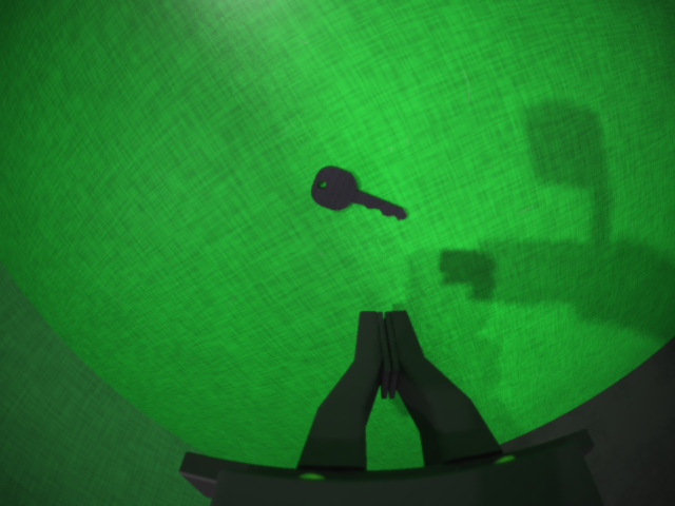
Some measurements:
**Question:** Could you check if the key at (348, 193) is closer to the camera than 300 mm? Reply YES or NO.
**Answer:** YES

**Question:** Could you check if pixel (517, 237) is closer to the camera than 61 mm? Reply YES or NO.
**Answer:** NO

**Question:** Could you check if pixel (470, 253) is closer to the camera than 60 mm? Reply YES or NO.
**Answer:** NO

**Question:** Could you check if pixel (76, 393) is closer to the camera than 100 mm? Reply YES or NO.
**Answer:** NO

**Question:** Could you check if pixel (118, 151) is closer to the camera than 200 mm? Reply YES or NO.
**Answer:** YES

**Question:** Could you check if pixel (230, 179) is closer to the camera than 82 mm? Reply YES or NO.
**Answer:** NO

